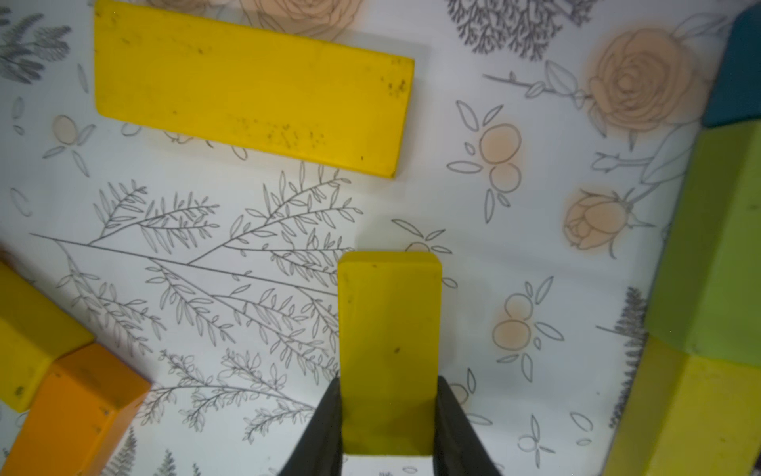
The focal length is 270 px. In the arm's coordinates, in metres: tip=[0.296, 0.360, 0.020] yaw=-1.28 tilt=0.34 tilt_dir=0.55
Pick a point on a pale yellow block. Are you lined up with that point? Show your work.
Pale yellow block: pixel (389, 285)
Spot straight below the gripper: (385, 392)
Error right in the picture ~ 0.002 m
Error up in the picture ~ 0.041 m
Picture right, in the arm's axes = (cos(yaw), sin(yaw)) = (cos(-1.28), sin(-1.28)) = (0.287, -0.958)
Picture up, in the arm's axes = (-sin(yaw), cos(yaw)) = (0.958, 0.287)
Move = error right * picture right + error up * picture up = 0.002 * (0.287, -0.958) + 0.041 * (0.958, 0.287) = (0.040, 0.010) m
Target = tip + move = (0.296, 0.360) + (0.040, 0.010) = (0.336, 0.370) m
Length of the move = sqrt(0.040**2 + 0.010**2) = 0.041 m
Lined up (within 0.02 m)? 0.041 >= 0.02, so no
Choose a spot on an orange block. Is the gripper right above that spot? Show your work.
Orange block: pixel (91, 394)
Spot straight below the gripper: (385, 392)
Error right in the picture ~ -0.103 m
Error up in the picture ~ 0.000 m
Picture right, in the arm's axes = (cos(yaw), sin(yaw)) = (cos(-1.28), sin(-1.28)) = (0.287, -0.958)
Picture up, in the arm's axes = (-sin(yaw), cos(yaw)) = (0.958, 0.287)
Move = error right * picture right + error up * picture up = -0.103 * (0.287, -0.958) + 0.000 * (0.958, 0.287) = (-0.030, 0.099) m
Target = tip + move = (0.296, 0.360) + (-0.030, 0.099) = (0.266, 0.459) m
Length of the move = sqrt((-0.030)**2 + 0.099**2) = 0.103 m
Lined up (within 0.02 m)? 0.103 >= 0.02, so no
